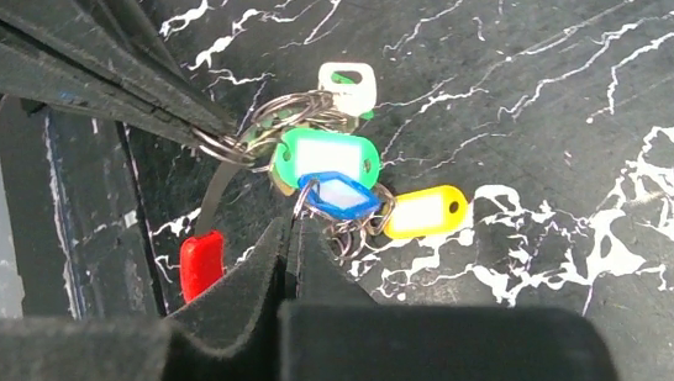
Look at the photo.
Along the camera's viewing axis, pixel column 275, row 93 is 31 cm out.
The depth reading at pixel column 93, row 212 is 37 cm.
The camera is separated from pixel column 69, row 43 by 14 cm.
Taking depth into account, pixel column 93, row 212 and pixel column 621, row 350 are 32 cm apart.
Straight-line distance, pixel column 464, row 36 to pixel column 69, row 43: 19 cm.
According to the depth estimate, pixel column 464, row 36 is 27 cm from the camera.
